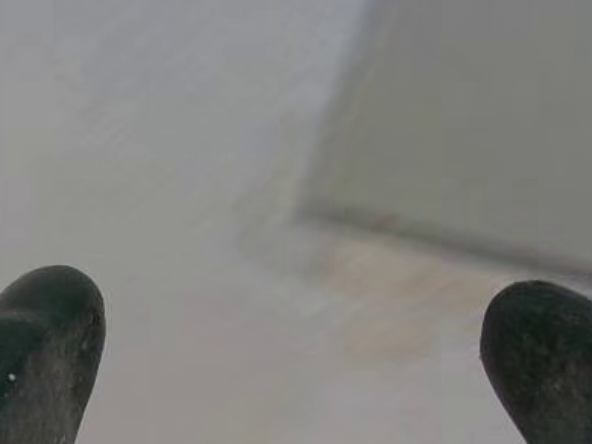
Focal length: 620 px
farther one between the spot at pixel (475, 273) and the spot at pixel (261, 38) = the spot at pixel (475, 273)
the spot at pixel (37, 176) → the spot at pixel (333, 285) length = 3.6 in
camera-to-spot at pixel (521, 270) distance = 7.7 in
distance the spot at pixel (475, 273) to the spot at pixel (521, 270) = 0.6 in
viewer distance to the spot at pixel (333, 285) = 7.6 in
